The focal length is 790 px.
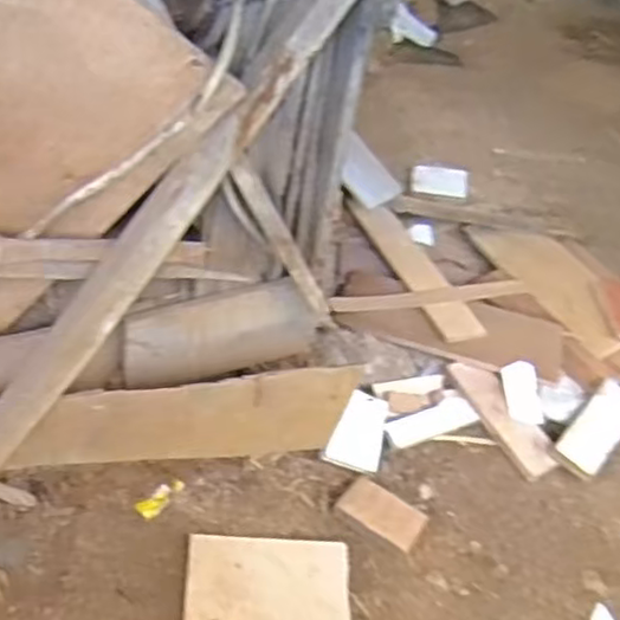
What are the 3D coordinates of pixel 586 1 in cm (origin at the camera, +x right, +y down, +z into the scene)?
(72.7, -81.4, 218.7)

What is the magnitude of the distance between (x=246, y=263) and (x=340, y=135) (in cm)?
17.3

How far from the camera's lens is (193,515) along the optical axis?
0.902m

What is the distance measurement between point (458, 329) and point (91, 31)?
2.210 ft

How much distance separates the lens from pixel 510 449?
40.10 inches

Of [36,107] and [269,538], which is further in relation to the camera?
[269,538]

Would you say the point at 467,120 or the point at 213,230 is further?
the point at 467,120

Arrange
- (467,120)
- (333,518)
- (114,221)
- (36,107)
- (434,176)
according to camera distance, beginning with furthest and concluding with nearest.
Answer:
(467,120) → (434,176) → (333,518) → (114,221) → (36,107)

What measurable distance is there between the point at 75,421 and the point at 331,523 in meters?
0.330

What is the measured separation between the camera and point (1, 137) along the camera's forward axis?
64.5cm

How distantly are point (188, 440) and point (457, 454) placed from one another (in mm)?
381

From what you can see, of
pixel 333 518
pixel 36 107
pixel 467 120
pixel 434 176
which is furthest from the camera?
pixel 467 120

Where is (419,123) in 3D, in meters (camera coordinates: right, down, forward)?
(0.215, -0.368, 1.601)

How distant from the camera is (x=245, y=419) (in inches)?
33.80

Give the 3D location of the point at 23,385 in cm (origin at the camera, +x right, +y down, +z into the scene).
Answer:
(-26.4, 6.9, 70.2)

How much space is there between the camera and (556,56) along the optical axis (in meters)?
1.920

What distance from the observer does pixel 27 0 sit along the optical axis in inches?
22.37

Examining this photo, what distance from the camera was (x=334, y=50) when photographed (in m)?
0.790

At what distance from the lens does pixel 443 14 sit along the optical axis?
202.8cm

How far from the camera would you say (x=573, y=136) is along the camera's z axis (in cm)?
160.9

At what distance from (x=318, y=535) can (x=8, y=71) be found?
1.948 feet

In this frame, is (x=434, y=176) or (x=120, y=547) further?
(x=434, y=176)

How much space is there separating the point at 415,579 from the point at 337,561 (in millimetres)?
92
